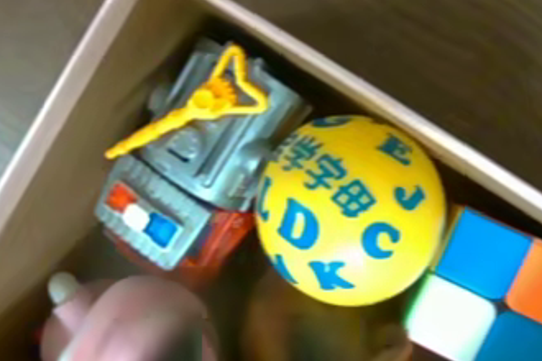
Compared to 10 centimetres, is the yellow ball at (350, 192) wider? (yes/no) no
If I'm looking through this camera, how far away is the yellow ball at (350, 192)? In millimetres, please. around 164 millimetres
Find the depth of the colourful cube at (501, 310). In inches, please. around 6.9 inches
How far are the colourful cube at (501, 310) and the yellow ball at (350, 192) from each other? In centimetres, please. around 6.7 centimetres
